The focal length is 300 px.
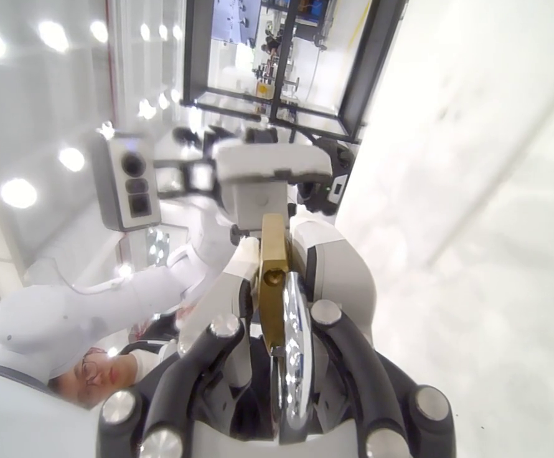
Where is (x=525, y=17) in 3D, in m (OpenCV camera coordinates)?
(0.184, -0.158, 0.210)

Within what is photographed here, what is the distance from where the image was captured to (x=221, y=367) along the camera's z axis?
0.249ft

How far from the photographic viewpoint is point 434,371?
9.49 inches

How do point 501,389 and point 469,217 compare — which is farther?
point 469,217

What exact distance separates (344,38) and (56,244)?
4.262 metres

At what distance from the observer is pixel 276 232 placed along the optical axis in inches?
4.28

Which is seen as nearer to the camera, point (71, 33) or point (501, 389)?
point (501, 389)

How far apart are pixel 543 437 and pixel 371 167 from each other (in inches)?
15.27

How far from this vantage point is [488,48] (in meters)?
0.246

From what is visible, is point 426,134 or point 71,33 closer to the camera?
point 426,134

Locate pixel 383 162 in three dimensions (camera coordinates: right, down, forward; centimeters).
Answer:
(15.1, -9.5, 42.4)

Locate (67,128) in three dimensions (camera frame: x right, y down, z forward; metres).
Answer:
(-2.653, -1.284, 3.844)

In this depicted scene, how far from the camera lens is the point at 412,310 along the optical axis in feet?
0.952

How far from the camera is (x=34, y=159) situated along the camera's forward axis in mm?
3444

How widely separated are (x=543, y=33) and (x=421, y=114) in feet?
0.493

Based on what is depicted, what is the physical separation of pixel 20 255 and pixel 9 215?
481mm

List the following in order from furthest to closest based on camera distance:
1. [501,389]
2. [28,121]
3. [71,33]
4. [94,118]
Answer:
1. [94,118]
2. [71,33]
3. [28,121]
4. [501,389]

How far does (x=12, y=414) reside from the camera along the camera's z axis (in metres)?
0.278

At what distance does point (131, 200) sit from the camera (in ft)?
0.695

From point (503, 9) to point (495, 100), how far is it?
0.079 m

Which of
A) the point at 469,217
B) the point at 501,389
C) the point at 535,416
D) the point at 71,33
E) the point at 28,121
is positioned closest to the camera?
the point at 535,416

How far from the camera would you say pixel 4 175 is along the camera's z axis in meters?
3.090

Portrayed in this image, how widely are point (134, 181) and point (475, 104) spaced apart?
11.18 inches
